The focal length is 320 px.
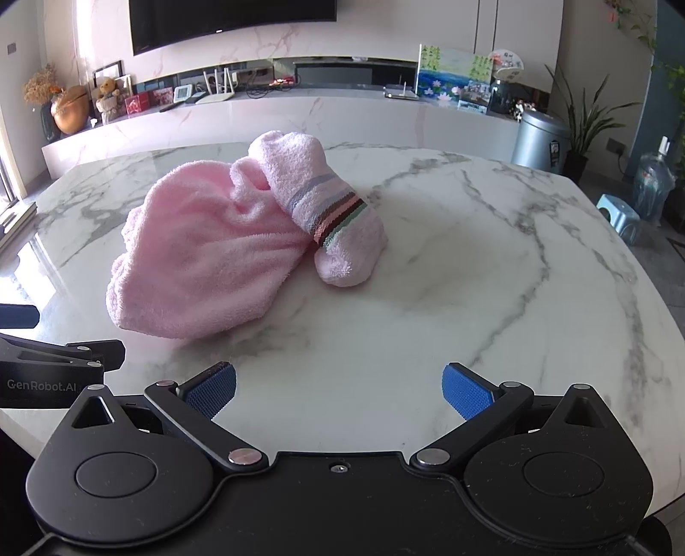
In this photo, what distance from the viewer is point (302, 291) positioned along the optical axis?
0.844 ft

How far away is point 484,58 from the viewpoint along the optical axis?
1160 mm

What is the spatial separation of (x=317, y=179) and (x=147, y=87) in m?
1.984

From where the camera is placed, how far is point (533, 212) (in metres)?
0.369

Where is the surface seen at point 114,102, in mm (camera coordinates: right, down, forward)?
(-1410, -1153, 1355)

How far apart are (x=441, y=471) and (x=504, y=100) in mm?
1726

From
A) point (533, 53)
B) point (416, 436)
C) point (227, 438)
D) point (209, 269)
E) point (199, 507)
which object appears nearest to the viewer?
point (199, 507)

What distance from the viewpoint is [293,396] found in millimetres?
193

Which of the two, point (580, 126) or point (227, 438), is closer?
point (227, 438)

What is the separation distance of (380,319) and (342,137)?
1355 mm

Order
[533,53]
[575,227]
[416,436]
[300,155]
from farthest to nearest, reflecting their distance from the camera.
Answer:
[533,53], [575,227], [300,155], [416,436]

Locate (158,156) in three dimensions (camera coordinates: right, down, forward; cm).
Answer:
(-35.1, -25.3, 50.5)

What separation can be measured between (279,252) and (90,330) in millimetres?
188

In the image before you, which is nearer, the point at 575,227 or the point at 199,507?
the point at 199,507

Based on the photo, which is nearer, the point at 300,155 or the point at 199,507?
the point at 199,507

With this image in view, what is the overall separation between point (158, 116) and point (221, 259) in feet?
5.430

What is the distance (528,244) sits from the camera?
31.6 centimetres

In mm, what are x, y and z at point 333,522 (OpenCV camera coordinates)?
(-1, 37, 41)

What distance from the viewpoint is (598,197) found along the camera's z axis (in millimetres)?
1340

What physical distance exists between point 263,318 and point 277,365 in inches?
1.71

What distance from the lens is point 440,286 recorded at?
0.265 m

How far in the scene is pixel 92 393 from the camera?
0.068m

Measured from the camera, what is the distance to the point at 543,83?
1.188 meters
